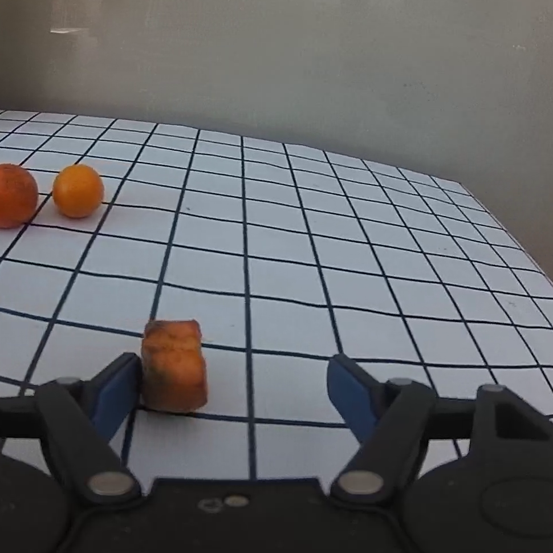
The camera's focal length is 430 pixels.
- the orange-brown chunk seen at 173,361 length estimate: 3.1 centimetres
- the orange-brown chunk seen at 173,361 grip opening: 2.0 centimetres
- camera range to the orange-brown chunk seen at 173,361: 13.2 centimetres
